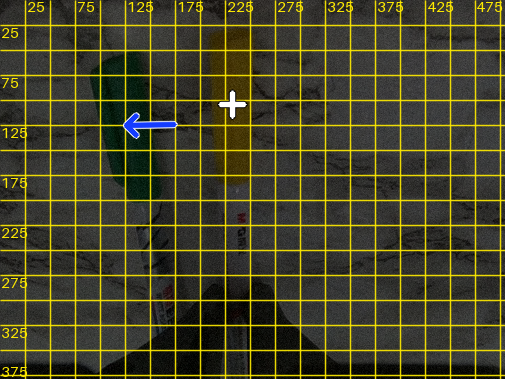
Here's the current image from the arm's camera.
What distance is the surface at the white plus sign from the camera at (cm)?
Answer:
around 10.0 centimetres
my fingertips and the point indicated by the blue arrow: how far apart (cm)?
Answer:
around 7.0 centimetres
